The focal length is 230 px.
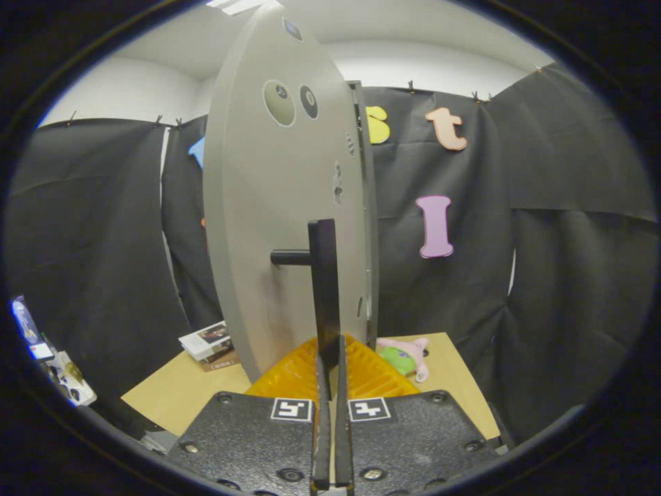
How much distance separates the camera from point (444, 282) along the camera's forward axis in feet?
3.011

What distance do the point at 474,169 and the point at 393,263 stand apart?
0.645m

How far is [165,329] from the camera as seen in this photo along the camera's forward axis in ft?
2.946

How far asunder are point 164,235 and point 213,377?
2.987 feet

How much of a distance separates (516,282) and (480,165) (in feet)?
2.181

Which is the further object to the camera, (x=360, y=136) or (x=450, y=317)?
(x=450, y=317)

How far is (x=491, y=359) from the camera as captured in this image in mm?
885

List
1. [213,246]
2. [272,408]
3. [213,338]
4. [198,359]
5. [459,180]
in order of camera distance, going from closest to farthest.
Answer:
1. [272,408]
2. [213,246]
3. [198,359]
4. [213,338]
5. [459,180]

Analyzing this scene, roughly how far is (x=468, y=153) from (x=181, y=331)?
71.65 inches

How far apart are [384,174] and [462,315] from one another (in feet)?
2.772

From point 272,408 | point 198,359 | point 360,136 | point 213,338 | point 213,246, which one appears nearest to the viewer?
point 272,408

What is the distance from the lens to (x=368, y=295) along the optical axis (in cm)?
43.7

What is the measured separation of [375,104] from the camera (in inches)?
34.11

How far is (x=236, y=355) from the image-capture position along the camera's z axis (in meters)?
0.703

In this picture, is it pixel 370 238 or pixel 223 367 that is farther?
pixel 223 367

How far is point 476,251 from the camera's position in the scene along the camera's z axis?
87.4 cm

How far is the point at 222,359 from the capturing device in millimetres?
664

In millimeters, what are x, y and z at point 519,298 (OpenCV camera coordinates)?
(912, 265, 774)

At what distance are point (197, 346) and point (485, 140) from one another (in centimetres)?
160.4

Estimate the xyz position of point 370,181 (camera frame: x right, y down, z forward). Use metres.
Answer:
(0.076, -0.144, 0.405)

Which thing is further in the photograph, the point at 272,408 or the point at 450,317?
the point at 450,317

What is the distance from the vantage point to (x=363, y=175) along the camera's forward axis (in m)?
0.400

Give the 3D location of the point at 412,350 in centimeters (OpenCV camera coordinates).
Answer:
(26.2, 37.0, 61.0)
